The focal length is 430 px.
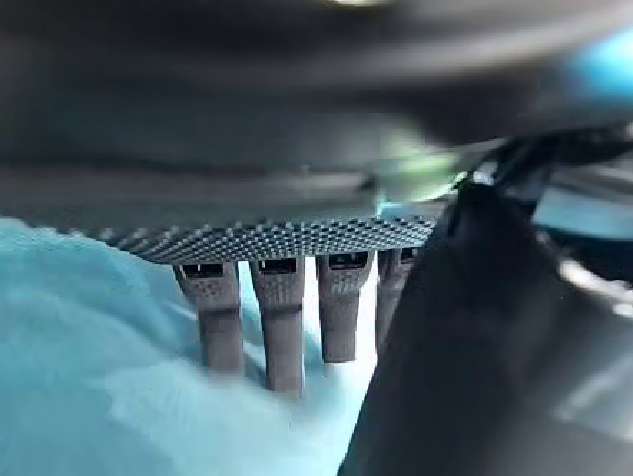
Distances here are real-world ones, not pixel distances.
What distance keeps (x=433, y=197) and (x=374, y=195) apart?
0.41 inches

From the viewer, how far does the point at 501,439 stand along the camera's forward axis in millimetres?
51

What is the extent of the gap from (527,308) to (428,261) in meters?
0.018

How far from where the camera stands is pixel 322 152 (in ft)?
0.184

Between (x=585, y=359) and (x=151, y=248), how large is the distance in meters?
0.076

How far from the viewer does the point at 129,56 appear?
0.047 meters

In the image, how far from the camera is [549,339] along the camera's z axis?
0.047 metres

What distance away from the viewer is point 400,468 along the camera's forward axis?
0.203 ft

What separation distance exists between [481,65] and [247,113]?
2.5 centimetres

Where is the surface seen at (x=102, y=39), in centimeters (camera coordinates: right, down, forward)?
(-2.1, -2.0, 4.6)

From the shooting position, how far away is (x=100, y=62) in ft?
0.156

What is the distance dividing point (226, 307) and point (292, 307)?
19mm

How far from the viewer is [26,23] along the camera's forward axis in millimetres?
45

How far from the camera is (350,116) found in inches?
2.06

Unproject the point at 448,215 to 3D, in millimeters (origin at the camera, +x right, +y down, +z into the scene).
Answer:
(19, -3, 65)

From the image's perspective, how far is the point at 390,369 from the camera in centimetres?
6.8

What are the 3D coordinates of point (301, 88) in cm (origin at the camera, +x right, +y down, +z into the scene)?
(-0.2, -1.6, 5.0)
